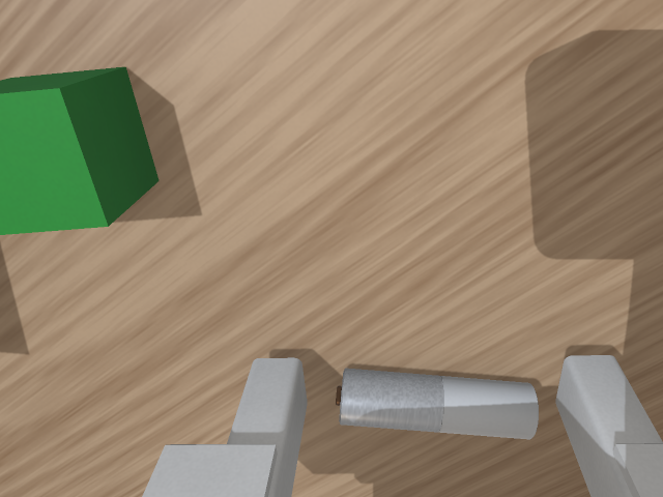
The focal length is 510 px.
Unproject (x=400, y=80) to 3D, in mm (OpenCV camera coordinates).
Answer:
(14, -34, 104)

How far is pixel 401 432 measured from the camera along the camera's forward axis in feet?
0.489

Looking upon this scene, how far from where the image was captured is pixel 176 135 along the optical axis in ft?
0.373

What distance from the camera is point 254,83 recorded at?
10.7 cm

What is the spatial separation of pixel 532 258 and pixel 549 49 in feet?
0.155

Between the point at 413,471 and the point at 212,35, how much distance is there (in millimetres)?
132

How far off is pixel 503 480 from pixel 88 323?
0.128 m

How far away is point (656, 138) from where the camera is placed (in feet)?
0.344

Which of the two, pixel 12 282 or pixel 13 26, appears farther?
pixel 12 282

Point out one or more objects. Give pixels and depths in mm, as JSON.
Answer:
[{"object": "battery", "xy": [437, 404], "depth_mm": 127}, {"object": "block", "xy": [45, 150], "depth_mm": 91}]

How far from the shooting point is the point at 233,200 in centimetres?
12.0

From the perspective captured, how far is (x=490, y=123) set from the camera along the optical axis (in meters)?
0.107

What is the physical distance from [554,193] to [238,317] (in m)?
0.083

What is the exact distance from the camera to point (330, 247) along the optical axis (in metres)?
0.123

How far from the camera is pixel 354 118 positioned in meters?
0.109

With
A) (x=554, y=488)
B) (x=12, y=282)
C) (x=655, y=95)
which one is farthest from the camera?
(x=554, y=488)

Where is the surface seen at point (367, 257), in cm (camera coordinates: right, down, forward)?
(0.9, 0.2, 12.4)

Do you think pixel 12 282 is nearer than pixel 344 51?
No
